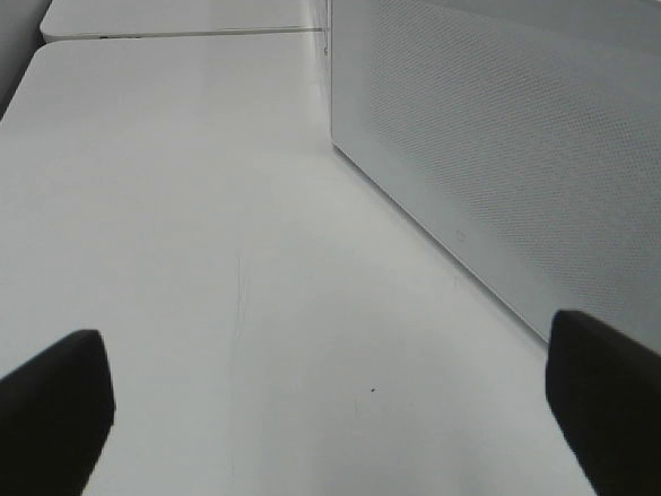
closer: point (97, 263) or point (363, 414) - point (363, 414)
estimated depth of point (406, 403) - 38.5 cm
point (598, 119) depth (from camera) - 27.8 cm
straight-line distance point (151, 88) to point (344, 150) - 24.3 cm
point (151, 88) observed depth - 61.5 cm
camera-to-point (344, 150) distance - 52.8 cm
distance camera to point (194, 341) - 41.7 cm
